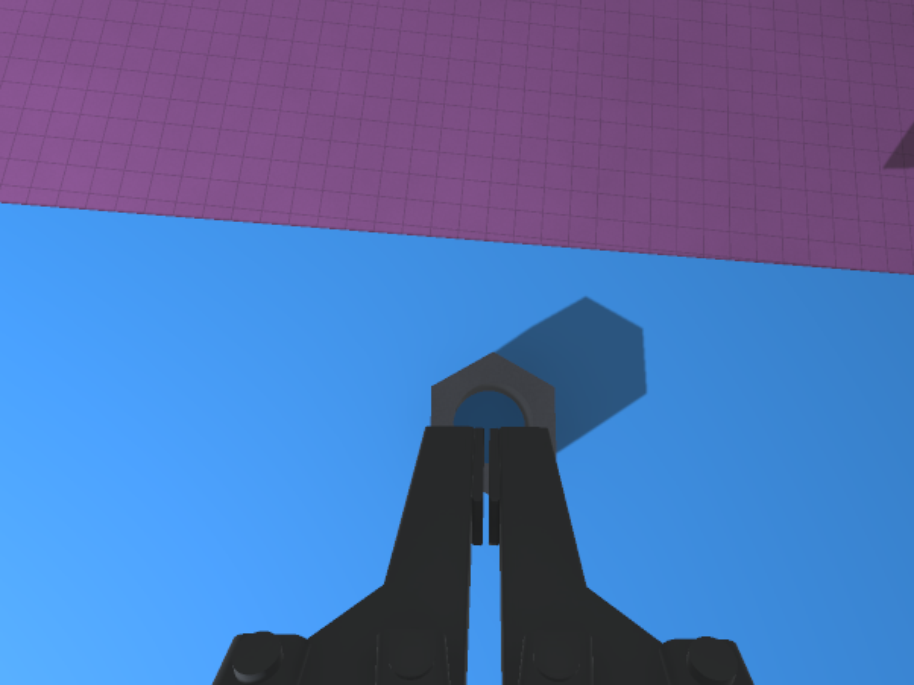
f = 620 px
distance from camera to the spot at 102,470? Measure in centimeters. Approximately 16.5 cm.
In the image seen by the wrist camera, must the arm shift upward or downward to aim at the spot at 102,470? Down.
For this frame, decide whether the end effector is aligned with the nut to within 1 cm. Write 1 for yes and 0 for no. 0
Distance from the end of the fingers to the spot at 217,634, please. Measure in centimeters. Approximately 10.8 cm.
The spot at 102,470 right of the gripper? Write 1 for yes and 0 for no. 0
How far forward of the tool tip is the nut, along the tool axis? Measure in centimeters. Approximately 5.7 cm.
